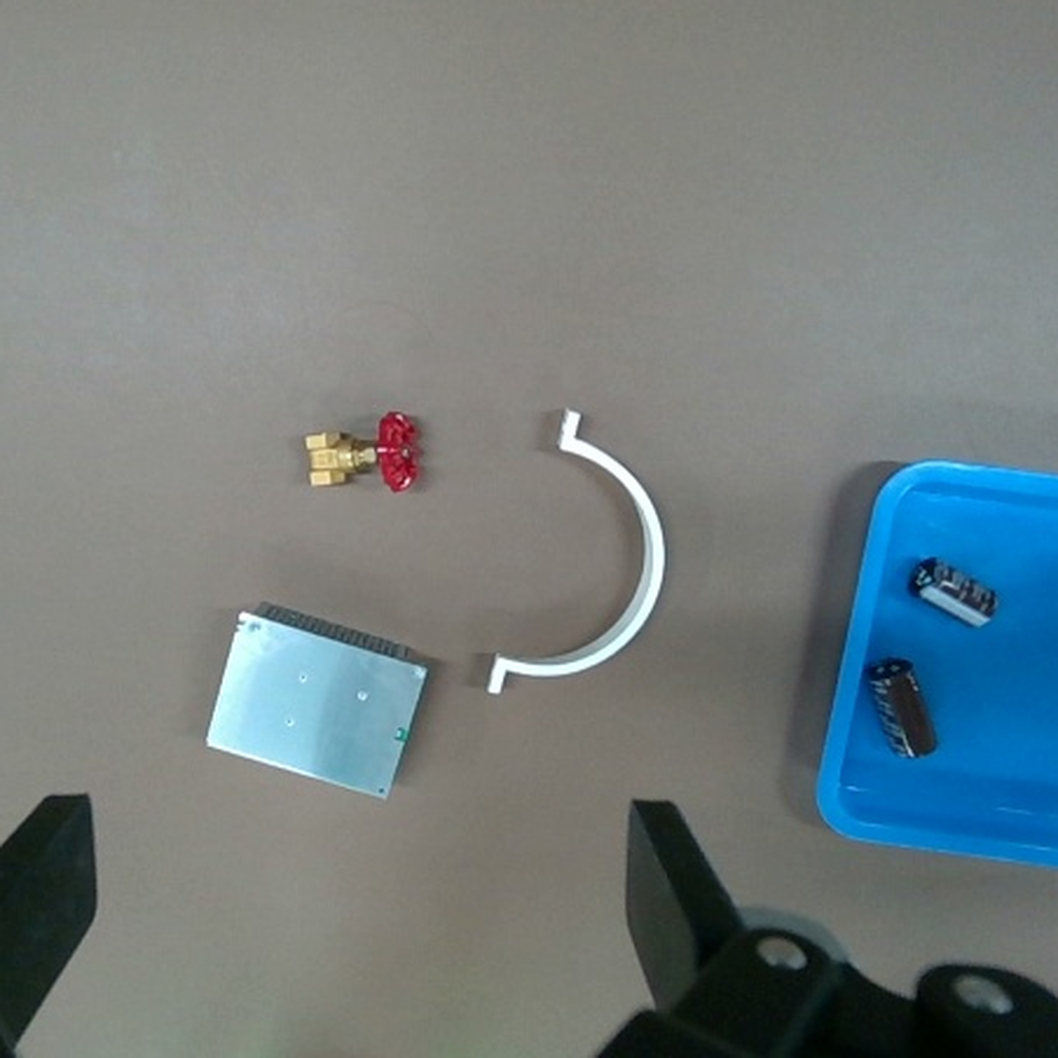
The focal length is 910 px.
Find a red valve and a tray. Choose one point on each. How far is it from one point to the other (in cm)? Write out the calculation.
Red valve: at (396, 448), depth ~ 58.0 cm
Tray: at (1031, 689), depth ~ 62.5 cm
Gap in the image plane ~ 46.9 cm
Depth gap = 62.5 - 58.0 = 4.5 cm
Straight-line distance = sqrt(gap in the image plane**2 + depth gap**2) = sqrt(46.9**2 + 4.5**2) = 47.1 cm
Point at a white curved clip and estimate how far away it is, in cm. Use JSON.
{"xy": [600, 649], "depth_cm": 61.2}
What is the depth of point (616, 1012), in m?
0.675
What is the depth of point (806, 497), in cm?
61.5
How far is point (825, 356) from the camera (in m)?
0.602
